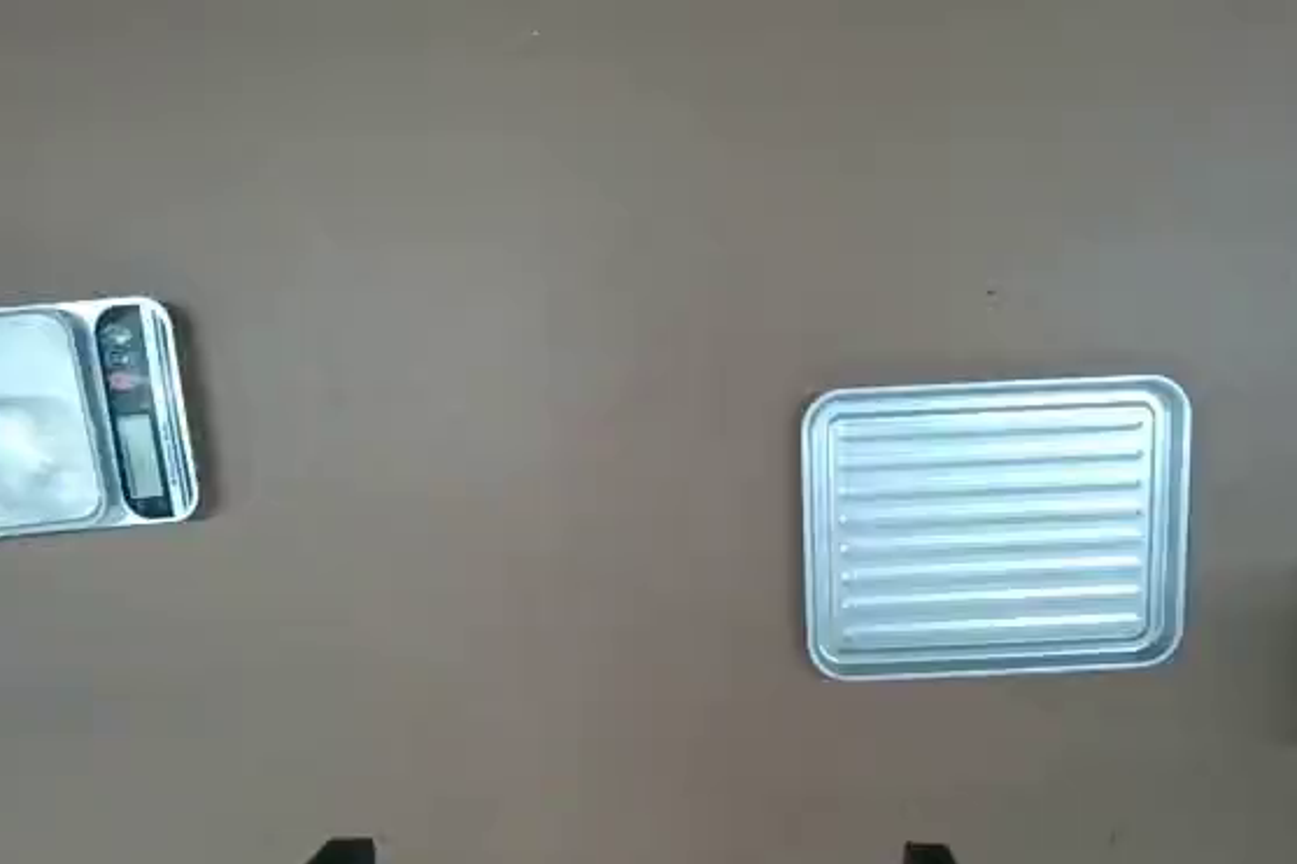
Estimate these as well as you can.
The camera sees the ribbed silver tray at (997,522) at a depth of 61.5 cm.
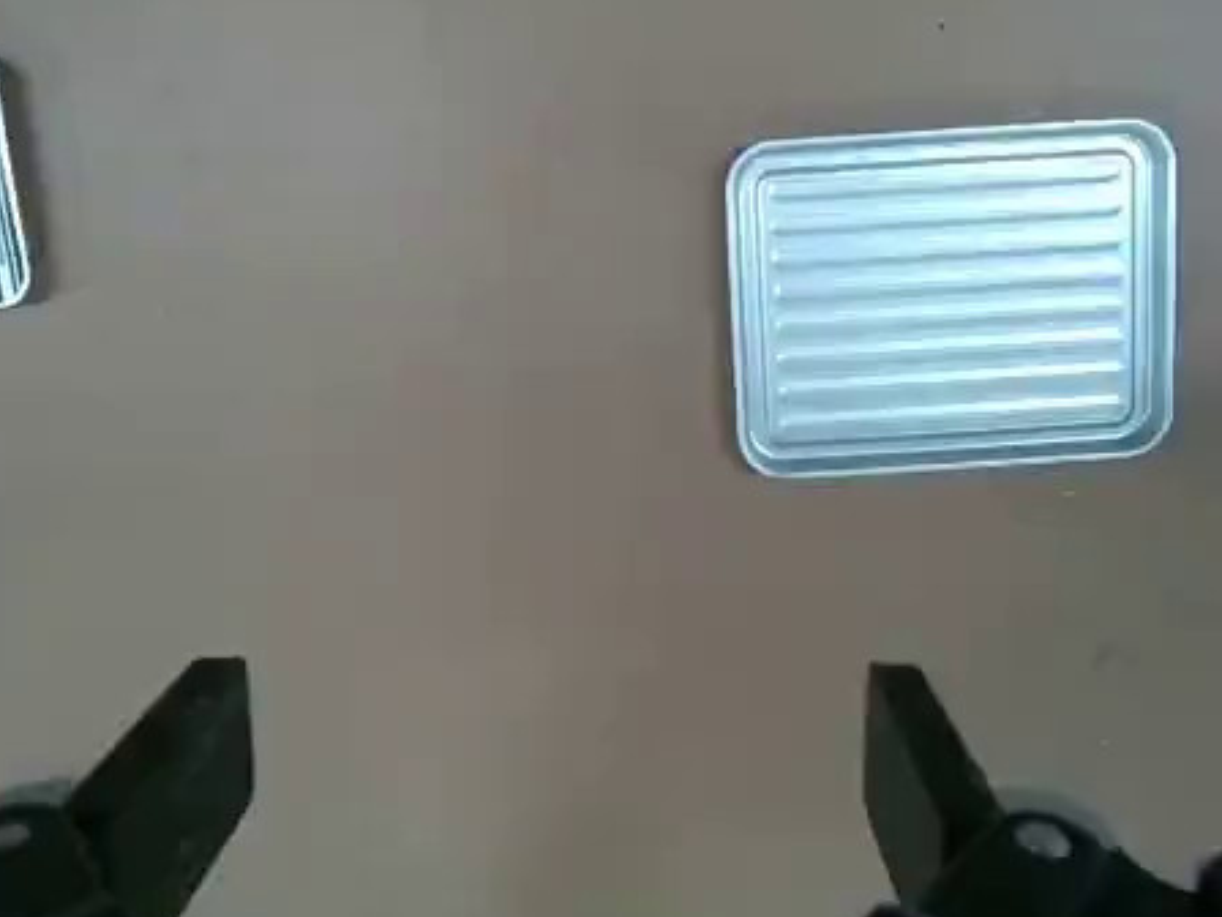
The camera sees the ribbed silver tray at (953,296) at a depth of 62.2 cm.
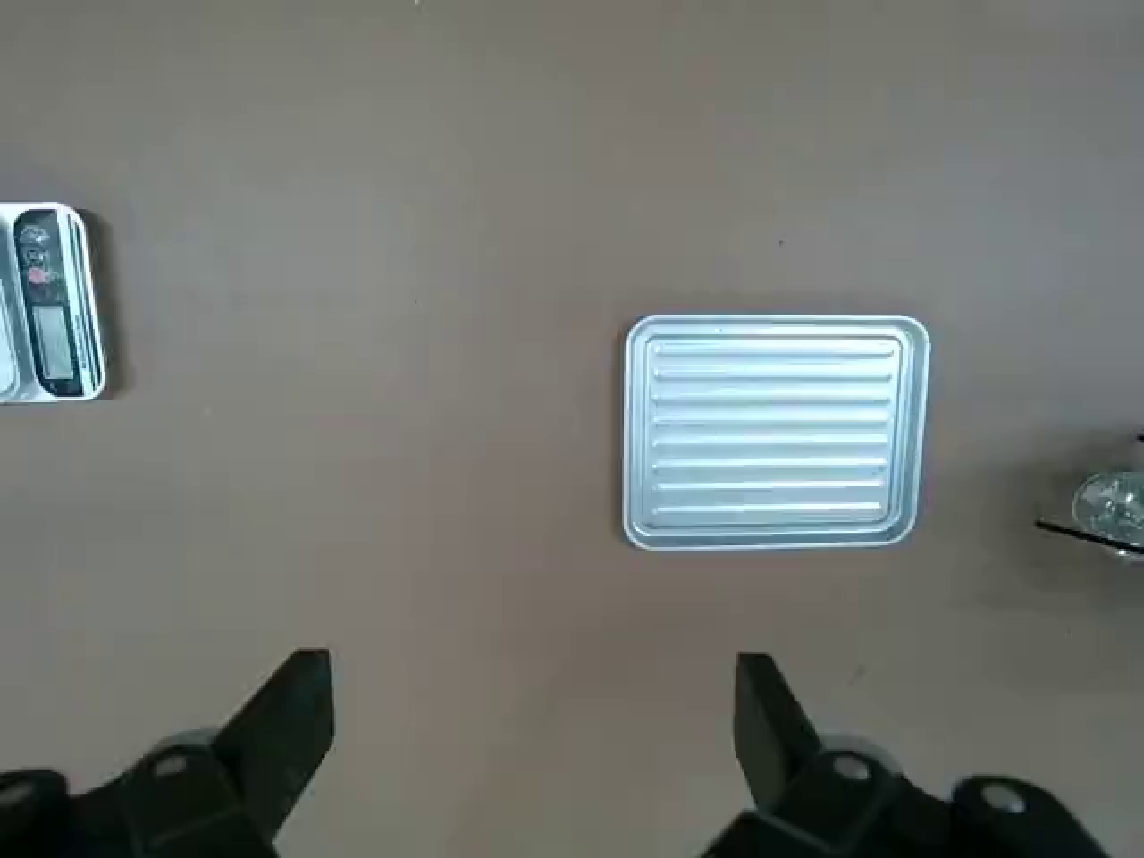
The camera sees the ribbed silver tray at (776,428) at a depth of 59.0 cm.
